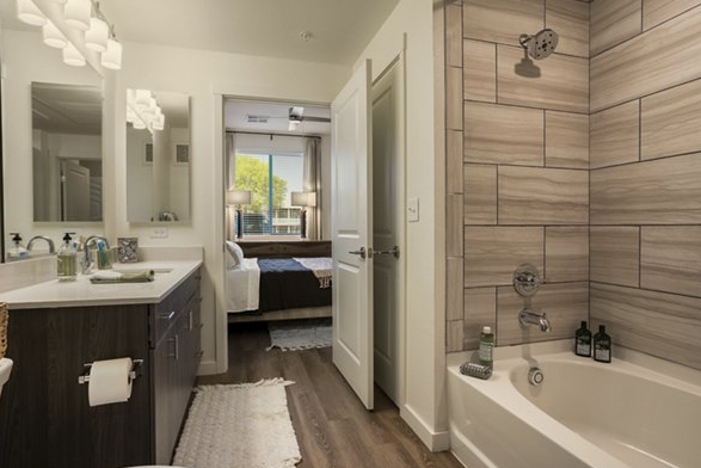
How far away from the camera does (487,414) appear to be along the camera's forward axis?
5.01ft

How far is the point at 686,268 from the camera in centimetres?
156

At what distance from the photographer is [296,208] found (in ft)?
22.4

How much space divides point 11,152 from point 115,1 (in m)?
1.17

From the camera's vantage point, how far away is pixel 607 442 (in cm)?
169

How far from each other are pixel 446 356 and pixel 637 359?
0.91 metres

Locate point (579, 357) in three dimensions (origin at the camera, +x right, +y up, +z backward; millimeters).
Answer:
(1177, -634, -1892)

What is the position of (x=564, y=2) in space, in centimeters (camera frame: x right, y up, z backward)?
(114, 123, -196)

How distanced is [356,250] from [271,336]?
72.0 inches

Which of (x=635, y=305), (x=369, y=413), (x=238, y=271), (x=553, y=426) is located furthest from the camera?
(x=238, y=271)

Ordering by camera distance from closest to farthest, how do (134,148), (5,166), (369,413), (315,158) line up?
(5,166)
(369,413)
(134,148)
(315,158)

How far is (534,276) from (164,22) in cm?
268

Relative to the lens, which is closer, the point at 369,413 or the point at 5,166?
the point at 5,166

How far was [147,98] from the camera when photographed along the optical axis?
2.63 m

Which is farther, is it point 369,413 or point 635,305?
point 369,413

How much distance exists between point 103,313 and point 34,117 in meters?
1.06

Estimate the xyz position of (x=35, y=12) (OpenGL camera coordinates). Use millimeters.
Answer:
(-1399, 983, -1630)

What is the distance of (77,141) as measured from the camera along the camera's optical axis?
2.04 m

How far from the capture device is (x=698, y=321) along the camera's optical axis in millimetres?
1530

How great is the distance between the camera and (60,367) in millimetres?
1276

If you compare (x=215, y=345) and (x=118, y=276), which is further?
(x=215, y=345)

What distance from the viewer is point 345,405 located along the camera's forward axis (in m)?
2.30

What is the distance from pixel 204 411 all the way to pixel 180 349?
0.56 meters
